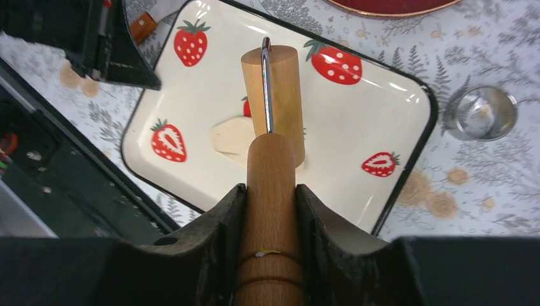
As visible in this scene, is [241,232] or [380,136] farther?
[380,136]

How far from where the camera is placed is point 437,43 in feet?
1.085

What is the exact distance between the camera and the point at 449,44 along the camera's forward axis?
32.8cm

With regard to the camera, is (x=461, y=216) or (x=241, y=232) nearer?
(x=241, y=232)

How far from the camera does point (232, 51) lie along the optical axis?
368 mm

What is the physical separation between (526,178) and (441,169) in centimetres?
9.1

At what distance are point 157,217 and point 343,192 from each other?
257 millimetres

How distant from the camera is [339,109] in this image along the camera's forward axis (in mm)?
345

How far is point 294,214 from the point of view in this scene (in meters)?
0.127

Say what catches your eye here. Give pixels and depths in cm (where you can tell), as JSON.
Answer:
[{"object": "metal ring cutter", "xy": [481, 113]}, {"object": "wooden roller", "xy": [274, 95], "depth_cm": 18.9}]

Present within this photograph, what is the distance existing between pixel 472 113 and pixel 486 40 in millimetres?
89

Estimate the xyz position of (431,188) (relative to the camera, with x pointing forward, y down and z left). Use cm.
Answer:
(33.0, 3.9, -19.1)

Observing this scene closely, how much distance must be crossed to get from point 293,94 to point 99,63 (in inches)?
9.31

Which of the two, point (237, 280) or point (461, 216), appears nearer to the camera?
point (237, 280)

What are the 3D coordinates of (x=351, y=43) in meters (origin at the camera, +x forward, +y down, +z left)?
(0.347, -0.143, -0.100)

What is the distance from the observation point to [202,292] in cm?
6.5

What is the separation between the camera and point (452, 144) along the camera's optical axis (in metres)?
0.326

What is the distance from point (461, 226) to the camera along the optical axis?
323 mm
